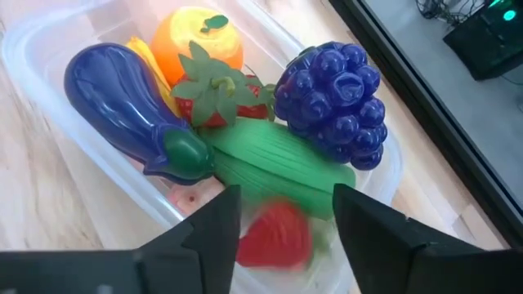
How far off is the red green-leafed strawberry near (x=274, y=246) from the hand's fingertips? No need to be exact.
The red green-leafed strawberry near (x=274, y=246) is 3cm away.
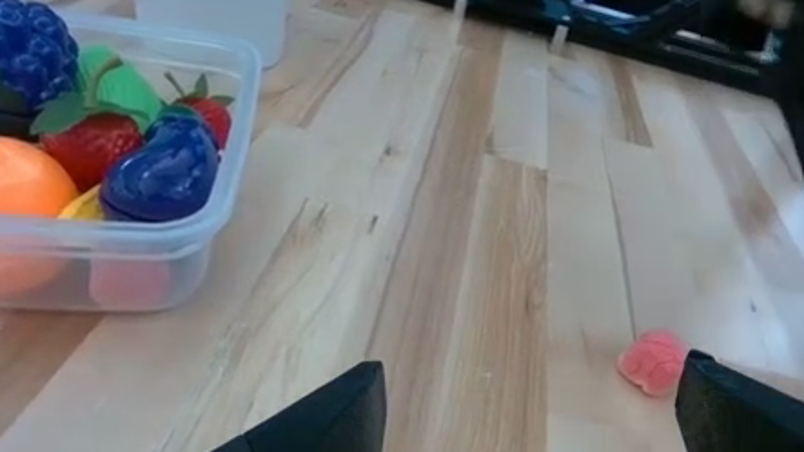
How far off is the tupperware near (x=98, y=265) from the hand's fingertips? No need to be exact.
The tupperware near (x=98, y=265) is 17cm away.
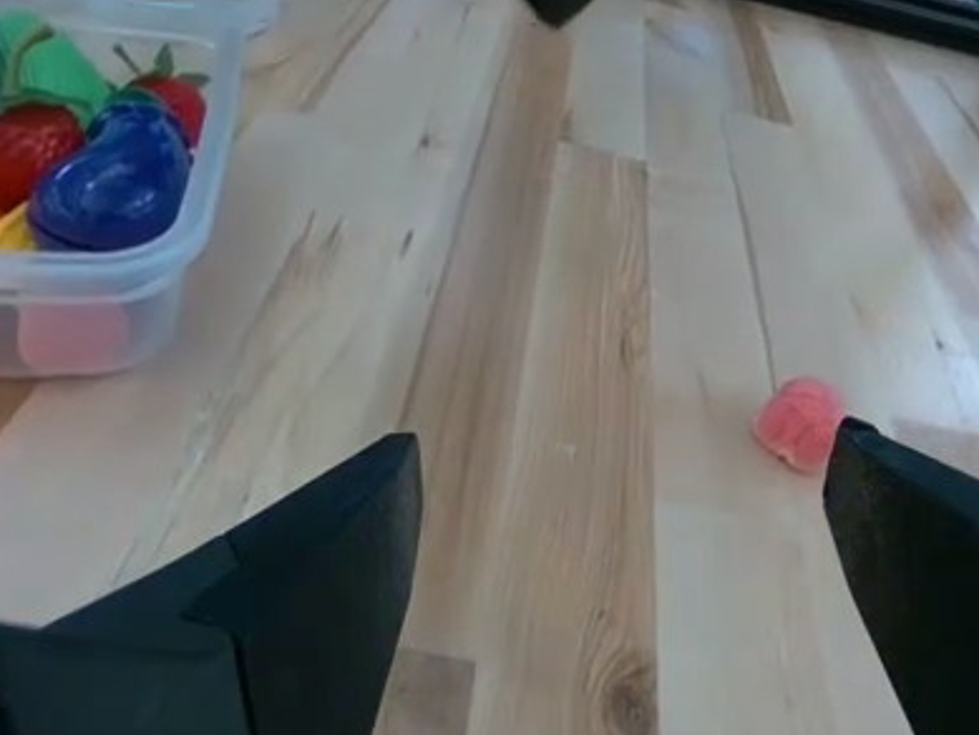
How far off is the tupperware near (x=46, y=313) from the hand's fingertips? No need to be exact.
The tupperware near (x=46, y=313) is 16cm away.
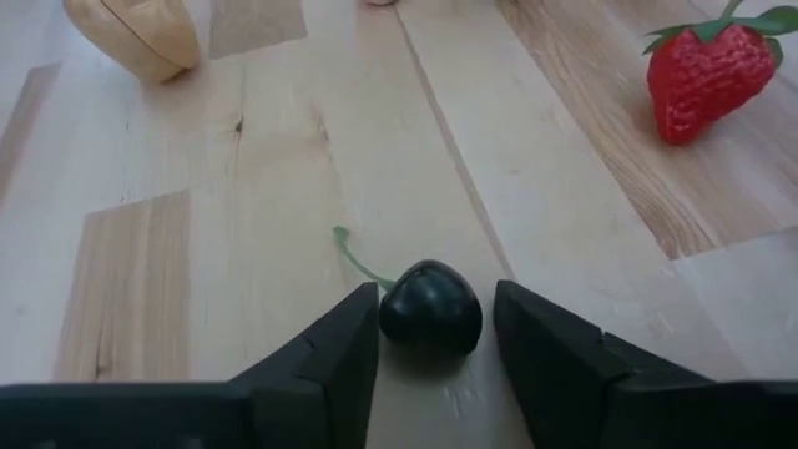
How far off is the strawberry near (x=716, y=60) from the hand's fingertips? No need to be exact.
The strawberry near (x=716, y=60) is 11cm away.
